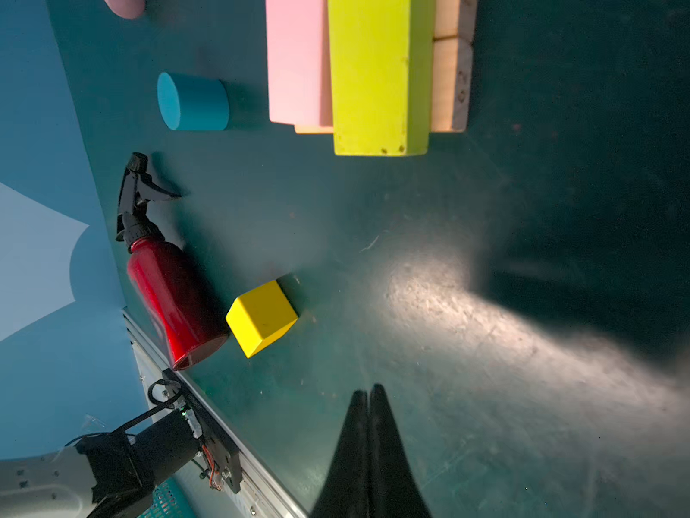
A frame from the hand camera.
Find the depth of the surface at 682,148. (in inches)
2.6 inches.
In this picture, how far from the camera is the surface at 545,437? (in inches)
4.4 inches.
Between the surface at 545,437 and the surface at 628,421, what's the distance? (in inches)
1.1 inches.
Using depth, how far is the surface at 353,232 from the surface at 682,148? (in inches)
4.5 inches.
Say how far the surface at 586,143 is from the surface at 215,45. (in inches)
8.0 inches.
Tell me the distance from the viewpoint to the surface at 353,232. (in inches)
5.8 inches.
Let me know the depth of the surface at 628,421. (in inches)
3.6 inches.
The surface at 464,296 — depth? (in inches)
4.6 inches.
